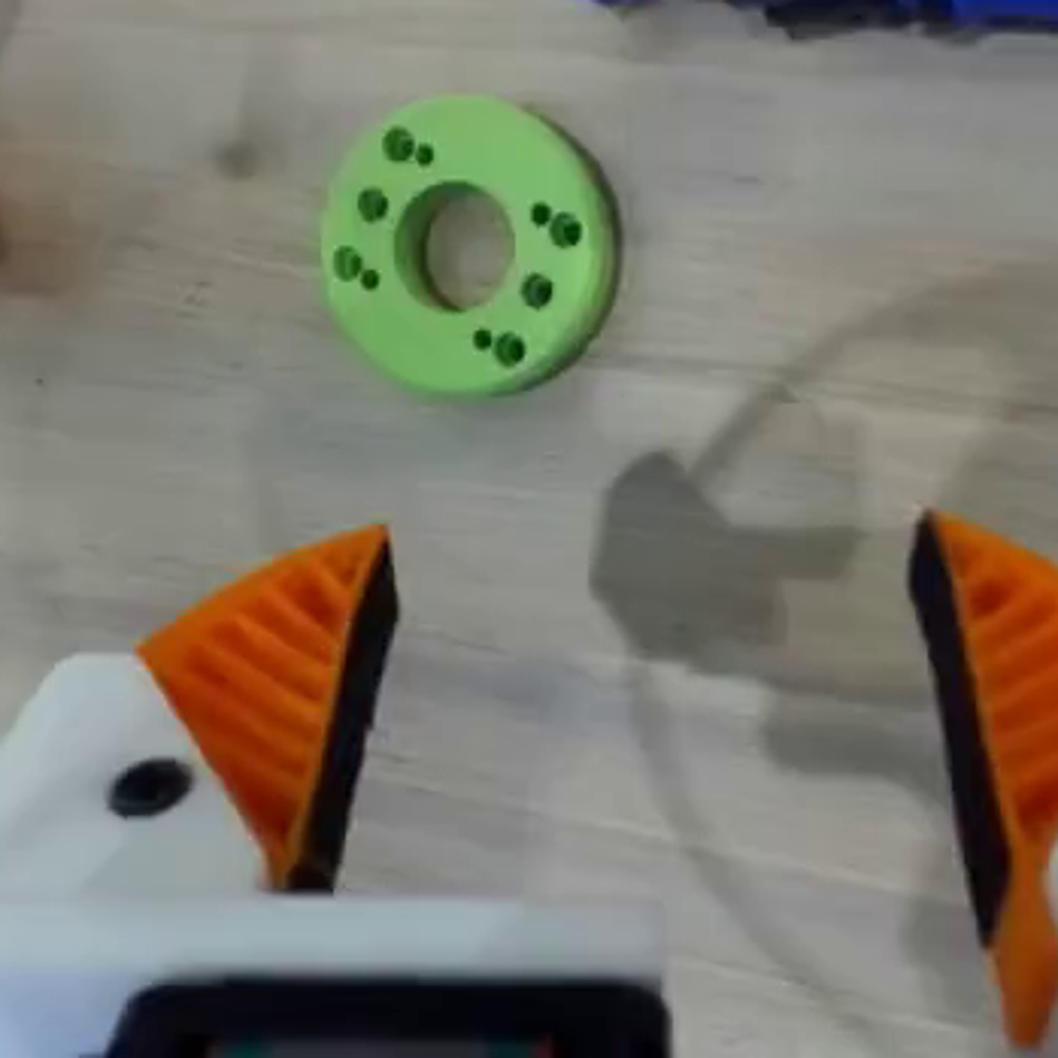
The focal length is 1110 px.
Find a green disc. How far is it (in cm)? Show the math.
Position in the image: (462, 143)
Endpoints: (469, 98), (469, 395)
Size in the image = 395 - 98 = 297 px
Actual size ≈ 8.6 cm
Depth = focal length · actual size / size in the image = 1110 · 8.6 / 297 = 32.1 cm
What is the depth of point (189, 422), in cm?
37.5
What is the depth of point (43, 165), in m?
0.377
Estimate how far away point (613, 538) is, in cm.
34.6
